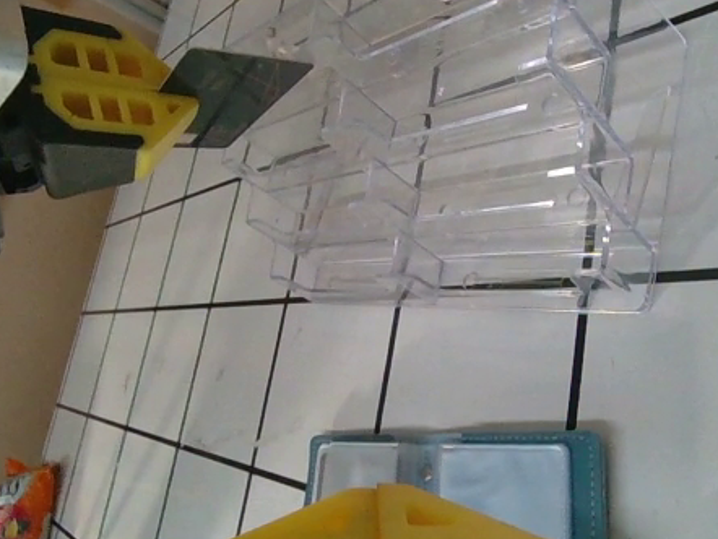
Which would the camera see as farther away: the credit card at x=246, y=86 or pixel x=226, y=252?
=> pixel x=226, y=252
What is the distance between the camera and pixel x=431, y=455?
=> 0.251 m
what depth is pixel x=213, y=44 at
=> 0.623 m
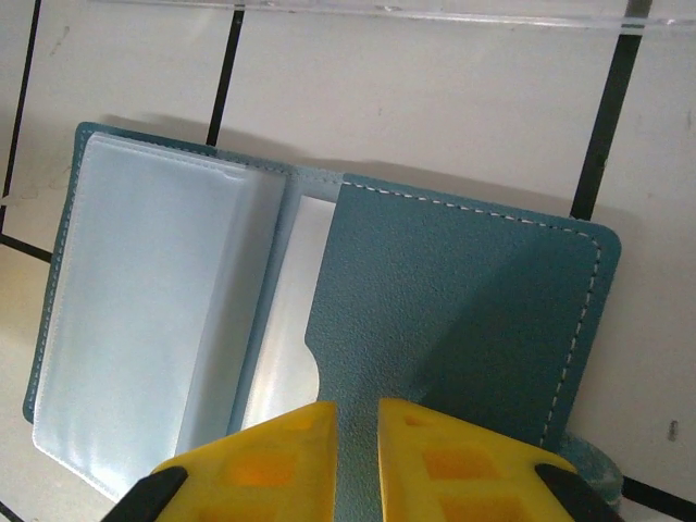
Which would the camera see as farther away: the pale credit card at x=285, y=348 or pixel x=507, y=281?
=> the pale credit card at x=285, y=348
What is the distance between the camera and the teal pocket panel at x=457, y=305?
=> 0.088 m
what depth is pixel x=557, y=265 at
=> 0.081 m
